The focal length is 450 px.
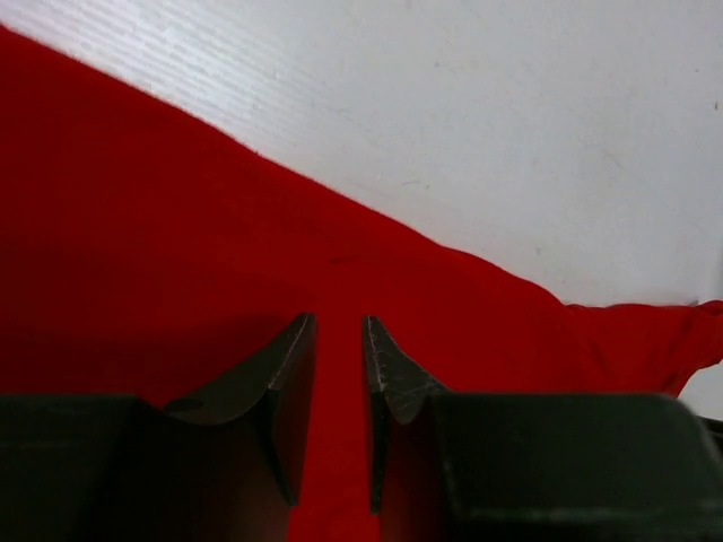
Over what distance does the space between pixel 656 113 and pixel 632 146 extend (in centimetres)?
3.8

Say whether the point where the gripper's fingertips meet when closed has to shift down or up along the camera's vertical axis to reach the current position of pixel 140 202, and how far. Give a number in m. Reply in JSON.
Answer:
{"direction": "up", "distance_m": 0.040}

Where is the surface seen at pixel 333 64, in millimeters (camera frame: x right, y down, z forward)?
(-7, -82, 171)

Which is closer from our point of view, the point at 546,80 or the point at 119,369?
the point at 119,369

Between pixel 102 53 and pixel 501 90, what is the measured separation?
180mm

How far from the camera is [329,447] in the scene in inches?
8.12

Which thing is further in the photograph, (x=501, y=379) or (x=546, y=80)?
(x=501, y=379)

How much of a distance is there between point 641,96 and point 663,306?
180mm

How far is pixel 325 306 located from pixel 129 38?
117mm

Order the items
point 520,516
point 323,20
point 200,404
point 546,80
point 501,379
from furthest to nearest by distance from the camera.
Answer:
point 501,379 > point 546,80 > point 323,20 > point 200,404 > point 520,516

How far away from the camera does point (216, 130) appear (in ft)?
0.487

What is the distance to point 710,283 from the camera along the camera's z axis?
45.4cm

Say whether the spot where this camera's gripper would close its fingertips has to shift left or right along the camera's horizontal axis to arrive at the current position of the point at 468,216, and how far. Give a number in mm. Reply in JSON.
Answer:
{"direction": "right", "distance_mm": 65}

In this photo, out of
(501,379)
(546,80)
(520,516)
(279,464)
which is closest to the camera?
(520,516)

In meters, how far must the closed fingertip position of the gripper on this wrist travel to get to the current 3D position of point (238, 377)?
0.062

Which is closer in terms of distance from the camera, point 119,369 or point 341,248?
point 119,369

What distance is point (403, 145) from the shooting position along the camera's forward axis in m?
0.198

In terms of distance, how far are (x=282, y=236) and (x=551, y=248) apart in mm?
189

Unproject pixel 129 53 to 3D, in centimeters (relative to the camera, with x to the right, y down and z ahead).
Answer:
(-6.8, -6.7, 13.3)

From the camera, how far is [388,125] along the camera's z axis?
0.191 m

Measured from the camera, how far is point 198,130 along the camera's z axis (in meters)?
0.145

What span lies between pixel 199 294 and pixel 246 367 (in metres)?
0.070

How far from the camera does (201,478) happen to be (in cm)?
5.4

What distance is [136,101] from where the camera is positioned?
13.3 centimetres

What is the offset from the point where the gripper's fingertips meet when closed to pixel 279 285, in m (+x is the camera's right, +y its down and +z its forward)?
(-0.024, -0.013, 0.026)

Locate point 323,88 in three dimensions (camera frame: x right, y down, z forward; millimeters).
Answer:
(-11, -72, 171)

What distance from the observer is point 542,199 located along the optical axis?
264 millimetres
